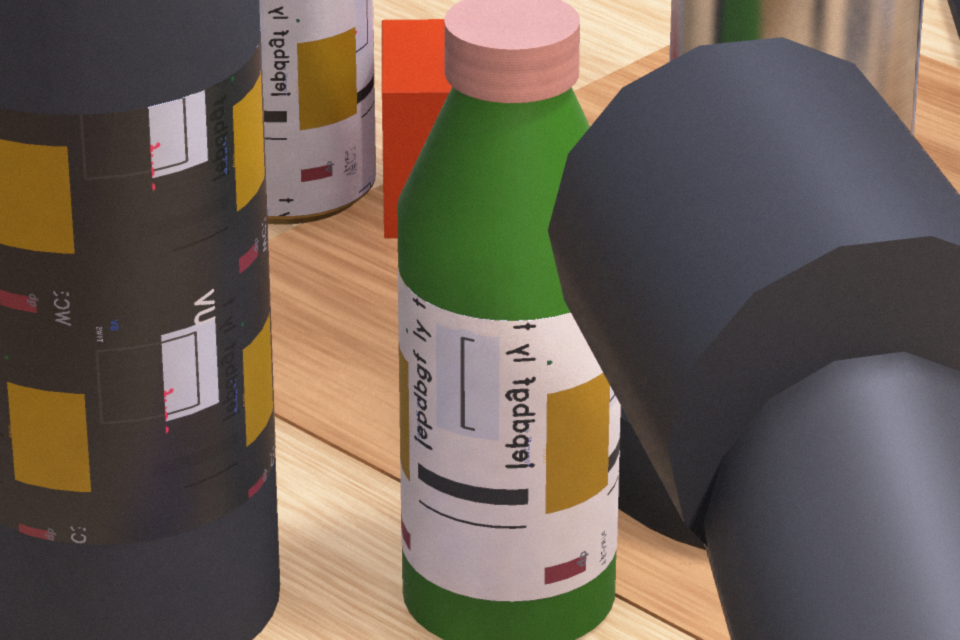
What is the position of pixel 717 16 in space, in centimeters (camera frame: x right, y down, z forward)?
(5.5, -7.1, 79.1)

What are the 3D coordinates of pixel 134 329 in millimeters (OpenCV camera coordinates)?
(-76, 2, 747)

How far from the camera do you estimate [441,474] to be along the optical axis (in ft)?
2.574

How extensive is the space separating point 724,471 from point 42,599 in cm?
38.0

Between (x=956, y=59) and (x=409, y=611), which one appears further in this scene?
(x=956, y=59)

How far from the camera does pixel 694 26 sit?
0.799 m

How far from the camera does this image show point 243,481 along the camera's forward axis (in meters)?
0.786

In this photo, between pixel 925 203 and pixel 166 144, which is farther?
pixel 166 144

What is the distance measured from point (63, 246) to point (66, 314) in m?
0.017

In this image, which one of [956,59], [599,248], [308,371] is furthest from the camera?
[956,59]

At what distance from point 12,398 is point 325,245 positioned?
0.742 ft

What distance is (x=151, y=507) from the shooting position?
2.531 feet

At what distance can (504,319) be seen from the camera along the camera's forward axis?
75.7cm

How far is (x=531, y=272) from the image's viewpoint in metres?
0.752

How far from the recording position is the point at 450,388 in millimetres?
771

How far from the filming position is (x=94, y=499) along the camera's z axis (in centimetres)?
76.8

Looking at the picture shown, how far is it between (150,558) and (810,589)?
1.252 feet
